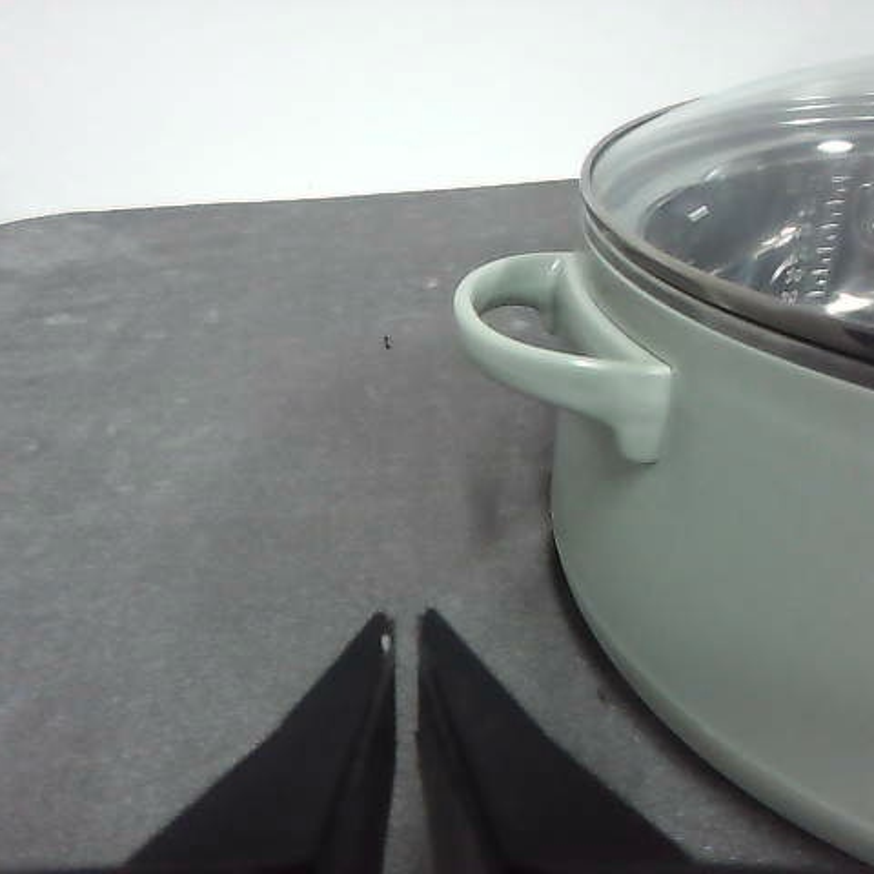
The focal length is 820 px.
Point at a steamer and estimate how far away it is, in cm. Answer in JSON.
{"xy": [776, 545], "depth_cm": 17.0}
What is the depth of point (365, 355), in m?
0.47
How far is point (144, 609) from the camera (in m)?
0.31
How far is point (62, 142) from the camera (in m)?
0.69
